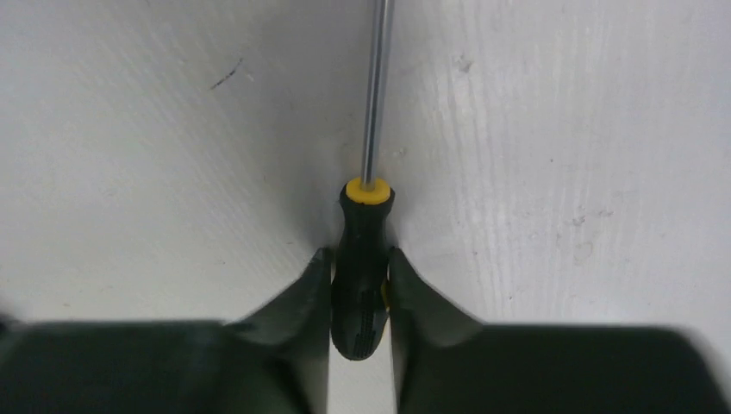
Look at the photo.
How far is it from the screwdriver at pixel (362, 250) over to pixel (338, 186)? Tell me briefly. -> roughly 24 millimetres
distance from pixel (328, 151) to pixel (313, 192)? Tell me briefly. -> About 18 millimetres apart.
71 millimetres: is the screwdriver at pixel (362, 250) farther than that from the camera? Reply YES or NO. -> YES.
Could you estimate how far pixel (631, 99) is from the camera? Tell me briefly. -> Looks like 112 millimetres.
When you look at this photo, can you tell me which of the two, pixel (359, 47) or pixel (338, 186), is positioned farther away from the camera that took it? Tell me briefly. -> It would be pixel (338, 186).
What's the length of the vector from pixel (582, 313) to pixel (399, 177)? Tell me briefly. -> Around 125 millimetres, point to point.
